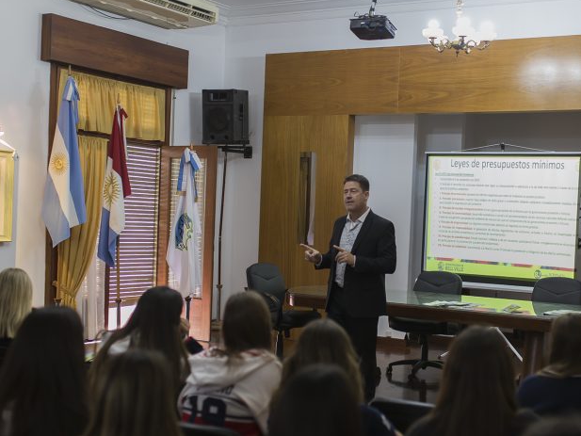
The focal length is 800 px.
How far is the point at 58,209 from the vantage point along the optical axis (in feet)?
22.0

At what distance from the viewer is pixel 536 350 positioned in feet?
16.5

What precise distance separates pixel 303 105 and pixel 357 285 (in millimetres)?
3713

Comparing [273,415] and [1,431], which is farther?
[1,431]

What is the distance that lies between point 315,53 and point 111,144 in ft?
7.54

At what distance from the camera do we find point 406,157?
26.1 ft

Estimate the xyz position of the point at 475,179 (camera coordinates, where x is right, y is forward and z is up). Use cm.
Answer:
(175, 746, 37)

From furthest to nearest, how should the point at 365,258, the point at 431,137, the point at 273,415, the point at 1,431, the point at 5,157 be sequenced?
1. the point at 431,137
2. the point at 5,157
3. the point at 365,258
4. the point at 1,431
5. the point at 273,415

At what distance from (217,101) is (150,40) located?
889 millimetres

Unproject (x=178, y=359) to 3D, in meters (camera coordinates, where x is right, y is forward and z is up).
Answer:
(-0.40, 2.90, -0.51)

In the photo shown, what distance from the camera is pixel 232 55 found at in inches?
342

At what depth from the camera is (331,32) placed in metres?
8.10

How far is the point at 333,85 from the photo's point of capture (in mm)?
7930

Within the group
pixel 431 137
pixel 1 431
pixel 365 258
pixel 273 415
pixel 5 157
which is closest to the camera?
pixel 273 415

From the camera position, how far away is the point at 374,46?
774 centimetres

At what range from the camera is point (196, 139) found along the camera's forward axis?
27.8ft

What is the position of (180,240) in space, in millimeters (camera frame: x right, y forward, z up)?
(-1008, 7455, -210)

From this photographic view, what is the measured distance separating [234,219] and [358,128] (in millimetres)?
1688

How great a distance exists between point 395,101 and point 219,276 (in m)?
2.70

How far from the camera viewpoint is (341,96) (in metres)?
7.89

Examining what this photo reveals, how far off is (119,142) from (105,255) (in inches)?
38.4

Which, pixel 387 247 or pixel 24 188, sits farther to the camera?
pixel 24 188

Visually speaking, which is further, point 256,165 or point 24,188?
point 256,165
